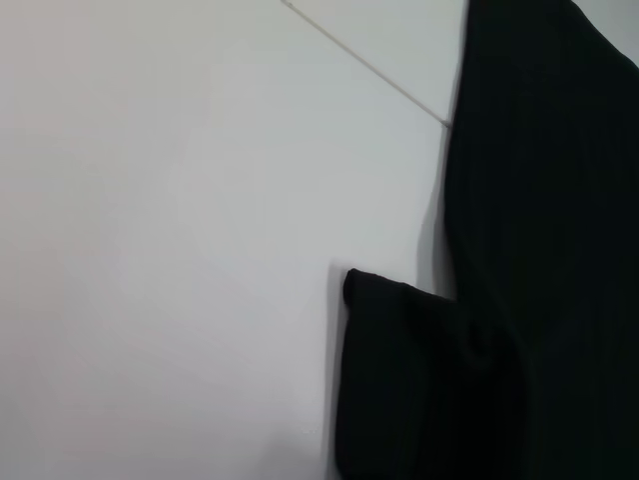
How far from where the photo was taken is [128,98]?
239 millimetres

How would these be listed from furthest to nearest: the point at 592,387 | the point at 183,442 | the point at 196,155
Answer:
the point at 592,387, the point at 196,155, the point at 183,442

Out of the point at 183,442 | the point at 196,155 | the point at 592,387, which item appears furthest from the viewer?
the point at 592,387

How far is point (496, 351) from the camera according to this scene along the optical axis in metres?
0.271

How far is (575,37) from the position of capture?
0.542 m

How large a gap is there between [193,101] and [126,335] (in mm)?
110

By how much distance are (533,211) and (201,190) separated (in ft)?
0.753

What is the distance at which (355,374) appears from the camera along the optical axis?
0.243m

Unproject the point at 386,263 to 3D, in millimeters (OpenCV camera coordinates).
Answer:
(35, 10, 286)

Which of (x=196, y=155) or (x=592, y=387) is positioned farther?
(x=592, y=387)

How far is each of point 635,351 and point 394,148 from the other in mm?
197

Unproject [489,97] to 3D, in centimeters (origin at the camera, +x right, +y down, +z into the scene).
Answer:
(12.0, -9.9, 41.6)

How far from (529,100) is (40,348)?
0.379m

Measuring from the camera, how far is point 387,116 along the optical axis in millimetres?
340

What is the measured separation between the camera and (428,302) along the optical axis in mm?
264

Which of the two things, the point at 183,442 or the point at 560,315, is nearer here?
the point at 183,442

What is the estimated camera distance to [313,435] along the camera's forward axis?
0.728ft

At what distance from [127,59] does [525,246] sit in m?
0.240

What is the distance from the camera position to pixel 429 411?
0.257m

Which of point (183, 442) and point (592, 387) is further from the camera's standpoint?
point (592, 387)

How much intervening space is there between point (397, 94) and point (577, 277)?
0.511ft

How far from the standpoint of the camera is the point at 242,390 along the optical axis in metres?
0.212

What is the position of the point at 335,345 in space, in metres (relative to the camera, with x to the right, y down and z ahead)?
(0.009, 0.042, 0.246)
